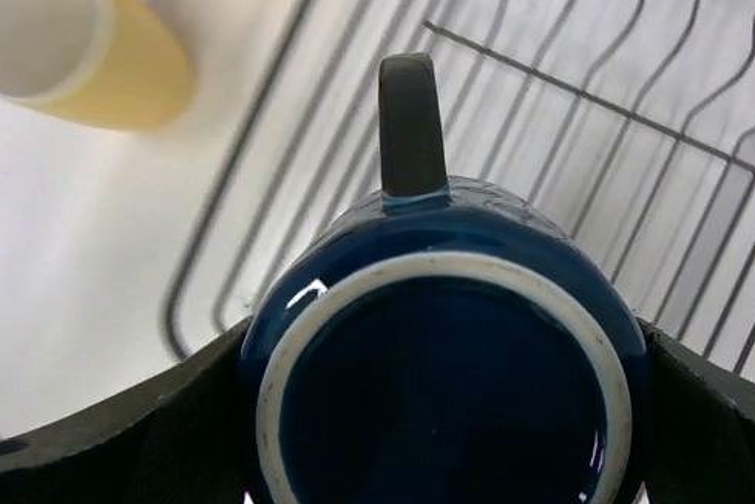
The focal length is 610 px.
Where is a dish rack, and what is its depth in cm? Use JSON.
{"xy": [639, 37], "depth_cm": 35.7}
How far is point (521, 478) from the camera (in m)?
0.113
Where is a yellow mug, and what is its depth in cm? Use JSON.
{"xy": [60, 40], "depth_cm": 33.8}
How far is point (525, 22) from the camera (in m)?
0.364
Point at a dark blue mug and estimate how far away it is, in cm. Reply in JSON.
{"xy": [445, 365], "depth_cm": 11.1}
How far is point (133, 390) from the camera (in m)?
0.100
